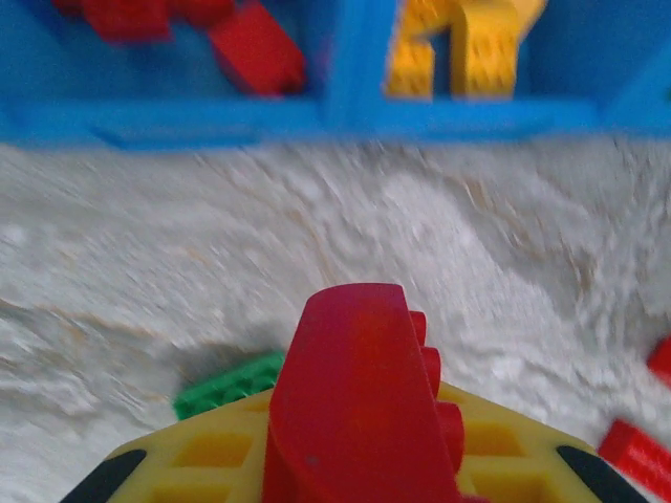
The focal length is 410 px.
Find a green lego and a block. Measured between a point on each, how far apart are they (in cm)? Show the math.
Green lego: pixel (255, 376), depth: about 22.6 cm
Block: pixel (485, 26), depth: about 22.6 cm
Difference across the image: about 23.2 cm
Depth difference = 22.6 - 22.6 = 0.0 cm
Distance = sqrt(difference across the image^2 + depth difference^2) = sqrt(23.2^2 + 0.0^2) = 23.2 cm
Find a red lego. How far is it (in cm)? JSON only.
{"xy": [259, 58], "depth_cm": 20.8}
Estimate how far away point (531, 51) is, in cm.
27.1
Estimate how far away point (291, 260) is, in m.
0.249
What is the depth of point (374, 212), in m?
0.258
